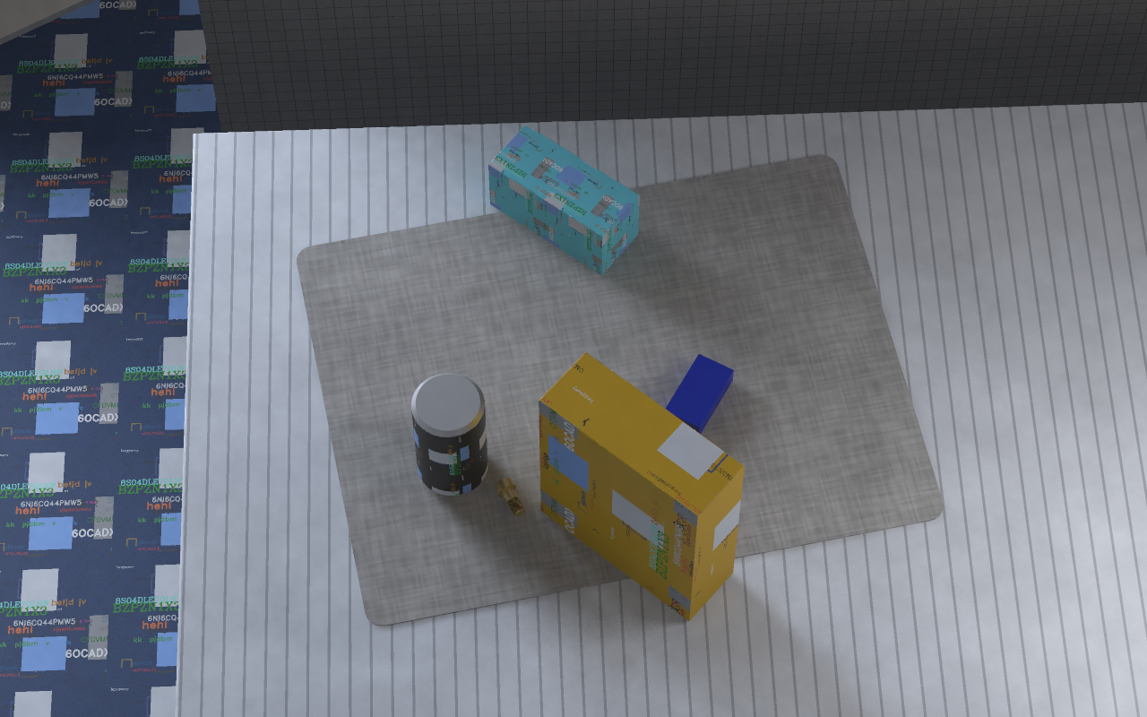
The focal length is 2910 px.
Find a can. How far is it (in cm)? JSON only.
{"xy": [450, 434], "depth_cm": 259.1}
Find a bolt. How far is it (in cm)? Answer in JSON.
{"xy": [510, 496], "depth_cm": 267.8}
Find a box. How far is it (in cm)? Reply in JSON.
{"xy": [639, 486], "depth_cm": 248.9}
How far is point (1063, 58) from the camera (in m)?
3.239
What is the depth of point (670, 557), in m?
2.553
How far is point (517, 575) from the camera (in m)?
2.653
